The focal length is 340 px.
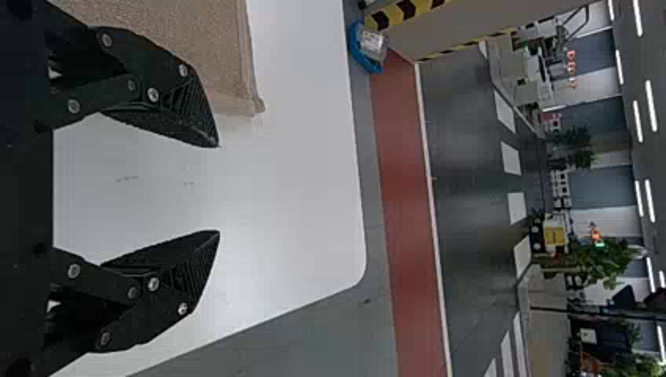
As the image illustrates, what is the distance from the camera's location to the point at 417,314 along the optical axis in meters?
2.471

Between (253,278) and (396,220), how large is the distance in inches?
82.71

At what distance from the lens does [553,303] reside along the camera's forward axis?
6041 mm

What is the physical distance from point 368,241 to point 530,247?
6861 millimetres

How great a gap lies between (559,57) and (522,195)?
212.28 inches

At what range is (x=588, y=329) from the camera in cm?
1041.9

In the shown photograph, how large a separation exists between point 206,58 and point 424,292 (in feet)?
8.593

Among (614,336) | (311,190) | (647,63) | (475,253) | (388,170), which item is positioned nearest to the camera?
(311,190)

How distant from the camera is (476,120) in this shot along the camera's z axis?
4.716m

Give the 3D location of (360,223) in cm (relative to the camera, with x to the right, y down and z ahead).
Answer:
(3.2, 5.3, 49.5)

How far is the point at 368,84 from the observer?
2249mm

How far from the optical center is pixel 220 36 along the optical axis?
0.318 m

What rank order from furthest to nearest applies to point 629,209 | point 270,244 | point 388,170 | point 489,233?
point 629,209 → point 489,233 → point 388,170 → point 270,244

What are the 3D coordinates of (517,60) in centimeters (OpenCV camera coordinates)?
(332.2, -234.5, 626.6)

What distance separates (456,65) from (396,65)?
1.858 m

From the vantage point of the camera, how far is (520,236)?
662.5 cm

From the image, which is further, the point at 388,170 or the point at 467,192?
the point at 467,192

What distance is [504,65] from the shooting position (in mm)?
6294

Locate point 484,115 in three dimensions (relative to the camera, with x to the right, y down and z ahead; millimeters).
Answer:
(2245, -1099, 5208)

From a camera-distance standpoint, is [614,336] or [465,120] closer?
[465,120]

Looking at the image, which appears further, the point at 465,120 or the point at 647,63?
the point at 647,63

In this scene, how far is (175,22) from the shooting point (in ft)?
0.927

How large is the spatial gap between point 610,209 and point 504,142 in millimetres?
9147
